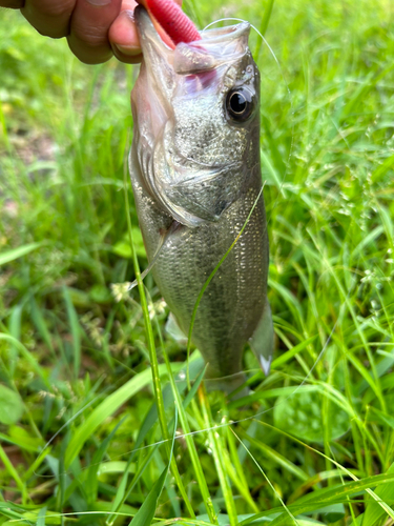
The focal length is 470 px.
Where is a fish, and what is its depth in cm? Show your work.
Pixel: (205, 191)
Edges: (142, 8), (227, 390)
Span in pixels = √((227 − 142)² + (390 − 8)²) = 391 px
True span ≈ 15.0 cm
Depth = focal length × true span ÷ span in pixels = 470 × 15.0 ÷ 391 = 18.0 cm
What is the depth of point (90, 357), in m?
0.271
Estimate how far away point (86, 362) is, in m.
0.269
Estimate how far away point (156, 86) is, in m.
0.172
